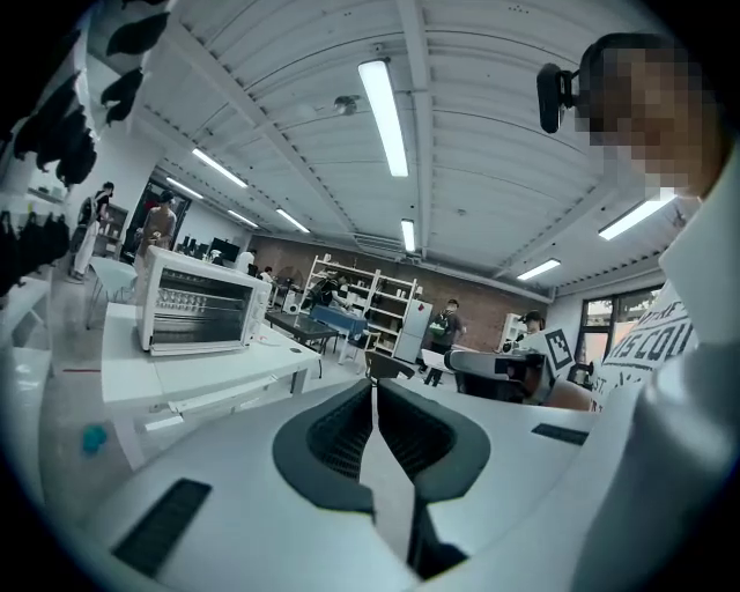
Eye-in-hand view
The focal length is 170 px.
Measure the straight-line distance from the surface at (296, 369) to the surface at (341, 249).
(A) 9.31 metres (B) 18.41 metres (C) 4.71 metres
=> C
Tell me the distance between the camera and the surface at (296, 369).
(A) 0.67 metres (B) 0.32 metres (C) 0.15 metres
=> A
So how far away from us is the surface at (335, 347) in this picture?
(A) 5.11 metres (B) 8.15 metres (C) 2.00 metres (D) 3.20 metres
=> D
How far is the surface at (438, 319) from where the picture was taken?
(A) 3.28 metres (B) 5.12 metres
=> A
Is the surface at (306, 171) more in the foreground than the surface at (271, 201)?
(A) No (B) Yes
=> B
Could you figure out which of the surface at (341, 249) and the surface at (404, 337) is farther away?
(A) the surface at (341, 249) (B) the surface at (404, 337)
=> A
